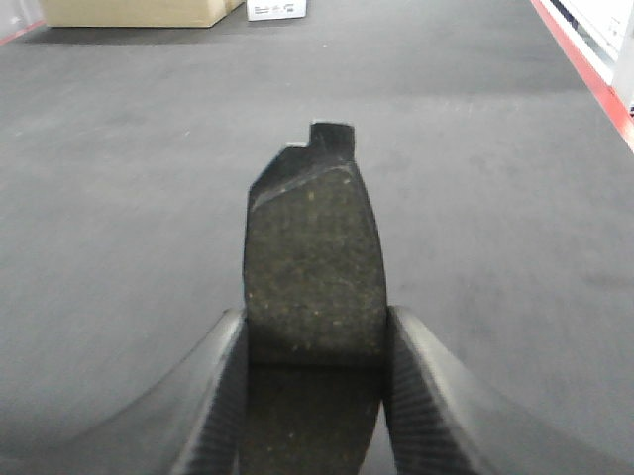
the spot at [191, 58] camera range: 100.5 centimeters
depth reading for the spot at [432, 36]: 101.4 centimeters
farther one between the spot at [239, 91] and the spot at [383, 213]: the spot at [239, 91]
distance camera to the spot at [94, 155]: 69.9 centimeters
measured depth of the spot at [604, 358]: 37.9 centimeters
range to the spot at [582, 67]: 83.3 centimeters
the spot at [432, 36] → the spot at [239, 91] length: 43.6 centimeters
